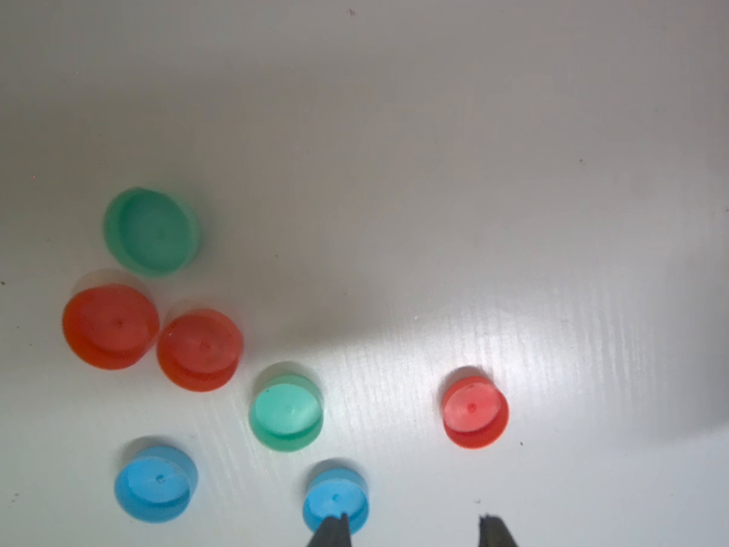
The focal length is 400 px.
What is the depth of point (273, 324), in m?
0.146
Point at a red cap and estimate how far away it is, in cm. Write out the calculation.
Position in the image: (111, 316)
Edges: (85, 360), (133, 288)
Apparent span = sqrt((133 - 85)^2 + (360 - 288)^2) = 87 px
Real span: about 2.8 cm
Distance from the camera = focal length * real span / apparent span = 400 * 2.8 / 87 = 12.9 cm
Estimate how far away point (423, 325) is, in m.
0.153
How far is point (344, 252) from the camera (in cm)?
14.3
